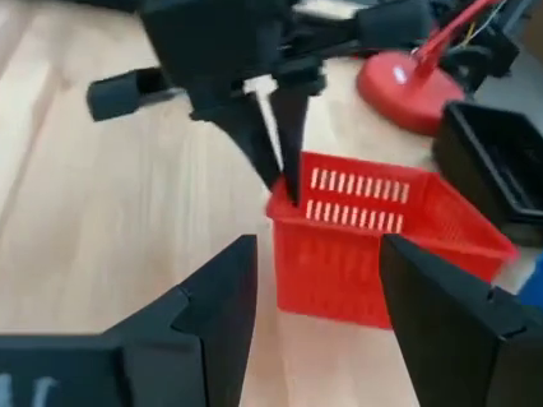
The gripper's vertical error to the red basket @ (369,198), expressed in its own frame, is 60 mm down.
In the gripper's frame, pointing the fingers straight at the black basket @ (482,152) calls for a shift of 179 mm right and 55 mm down.
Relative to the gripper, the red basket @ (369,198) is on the right.
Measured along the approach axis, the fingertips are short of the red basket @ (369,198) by 177 mm.
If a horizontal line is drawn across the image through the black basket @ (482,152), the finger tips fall below it.
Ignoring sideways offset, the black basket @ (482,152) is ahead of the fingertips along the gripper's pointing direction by 275 mm.
